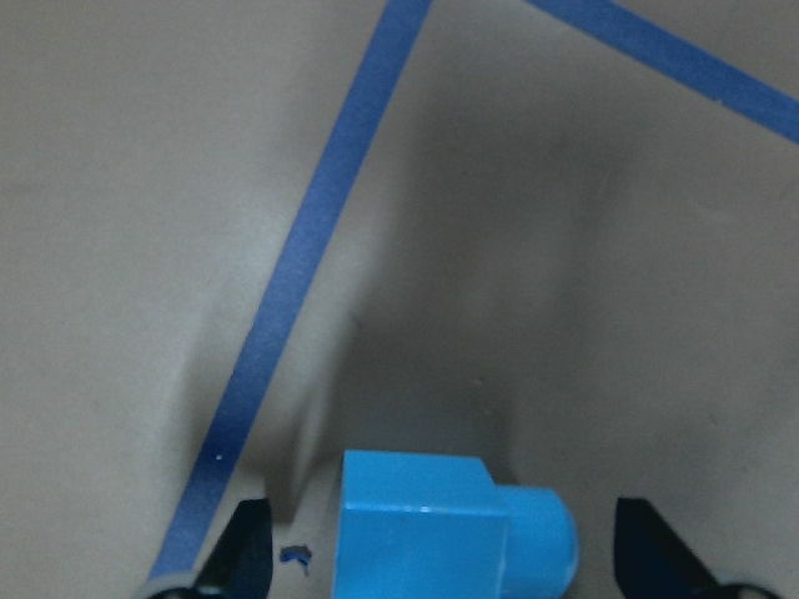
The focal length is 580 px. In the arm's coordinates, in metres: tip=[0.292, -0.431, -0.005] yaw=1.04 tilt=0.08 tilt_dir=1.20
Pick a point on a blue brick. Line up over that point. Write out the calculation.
Blue brick: at (431, 529)
Spot straight below the gripper: (447, 509)
Error right in the picture ≈ -0.007 m
Error up in the picture ≈ 0.011 m, after correcting for the viewing angle (in raw pixels, the point is below the landing spot)
Picture right, in the arm's axes = (cos(yaw), sin(yaw)) = (cos(1.04), sin(1.04)) = (0.506, 0.862)
Picture up, in the arm's axes = (-sin(yaw), cos(yaw)) = (-0.862, 0.506)
Move = error right · picture right + error up · picture up = -0.007 · (0.506, 0.862) + 0.011 · (-0.862, 0.506) = (-0.013, 0.000) m
Goal = tip + move = (0.292, -0.431) + (-0.013, 0.000) = (0.279, -0.431) m
Length of the move = √((-0.013)² + 0.000²) = 0.013 m
Lined up already (within 0.02 m)? 0.013 < 0.02, so yes
